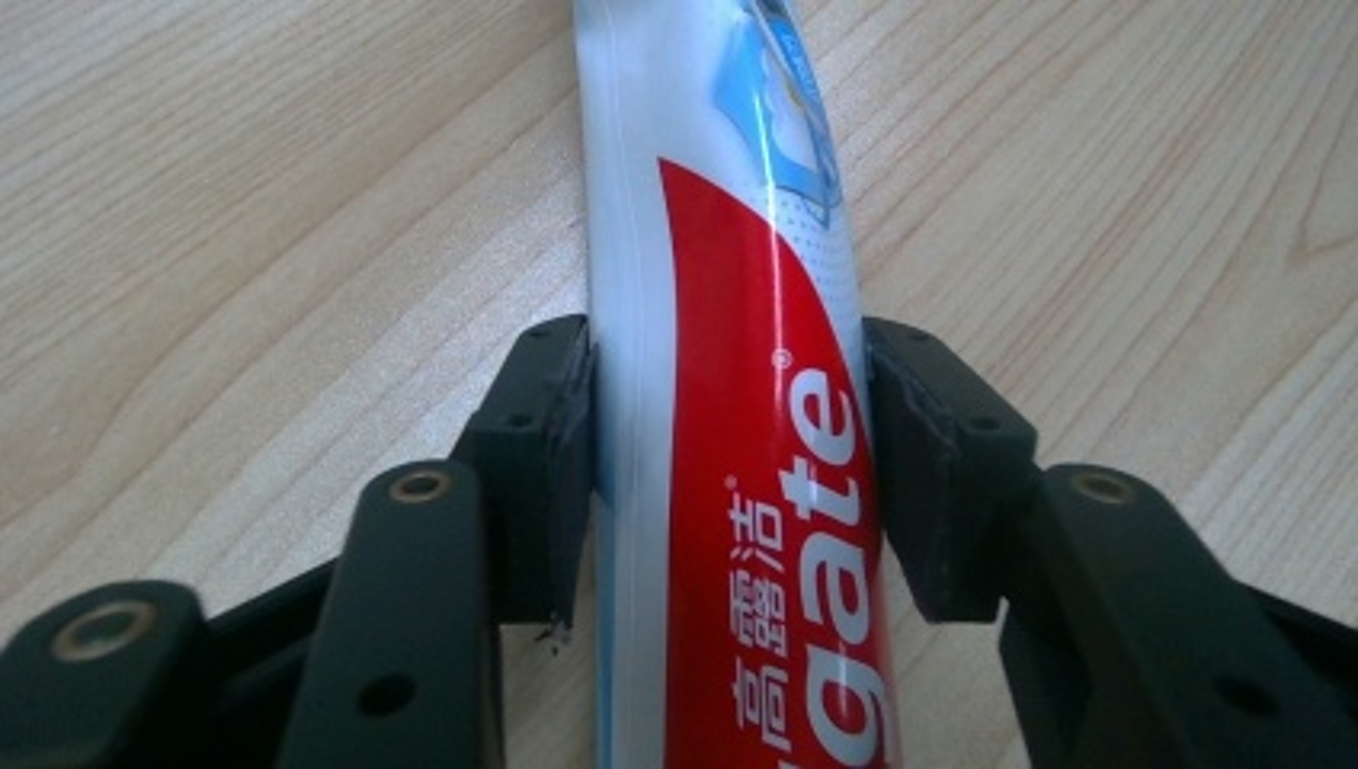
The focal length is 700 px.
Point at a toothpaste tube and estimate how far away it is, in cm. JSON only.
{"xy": [741, 616], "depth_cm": 7.7}
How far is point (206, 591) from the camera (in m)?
0.107
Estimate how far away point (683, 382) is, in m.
0.086
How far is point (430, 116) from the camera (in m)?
0.126
